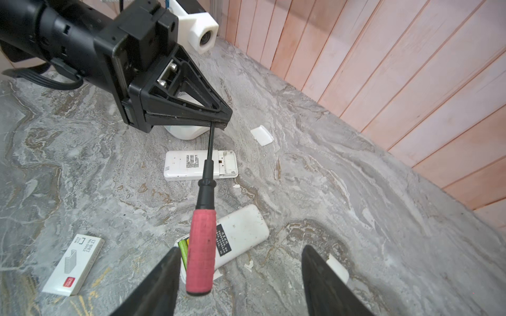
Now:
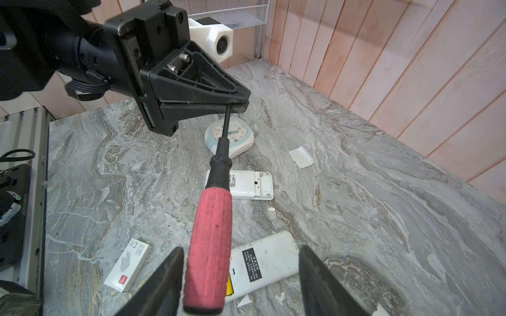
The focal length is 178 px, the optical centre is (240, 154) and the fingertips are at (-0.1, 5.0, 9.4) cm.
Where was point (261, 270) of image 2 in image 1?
[230, 244]
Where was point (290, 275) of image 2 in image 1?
[257, 243]
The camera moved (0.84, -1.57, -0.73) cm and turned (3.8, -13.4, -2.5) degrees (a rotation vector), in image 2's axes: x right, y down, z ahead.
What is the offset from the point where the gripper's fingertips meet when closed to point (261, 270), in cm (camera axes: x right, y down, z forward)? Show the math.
In image 1: (230, 244)
Lens distortion: small
Corrected for the turn = (230, 244) rotated by (-3.8, 13.4, 2.5) degrees = (268, 261)
Disparity in y = 261 − 270 = -9 px, too small to triangulate
Depth by eye ≈ 24.4 cm
Right of the camera ≈ 2.9 cm
Down from the camera ≈ 15.0 cm
Offset = (right, down, depth) − fingertips = (2.9, 15.0, 24.4) − (-0.1, 5.0, 9.4) = (3.0, 10.0, 15.0) cm
Is that point where the fingertips would close? no
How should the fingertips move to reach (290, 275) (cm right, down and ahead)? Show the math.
In image 1: (257, 243)
Lens distortion: small, but non-square pixels can throw off triangulation
Depth by eye ≈ 24.5 cm
Right of the camera ≈ 7.0 cm
Down from the camera ≈ 15.7 cm
Offset = (right, down, depth) − fingertips = (7.0, 15.7, 24.5) − (-0.1, 5.0, 9.4) = (7.1, 10.7, 15.1) cm
Is that point where the fingertips would close? no
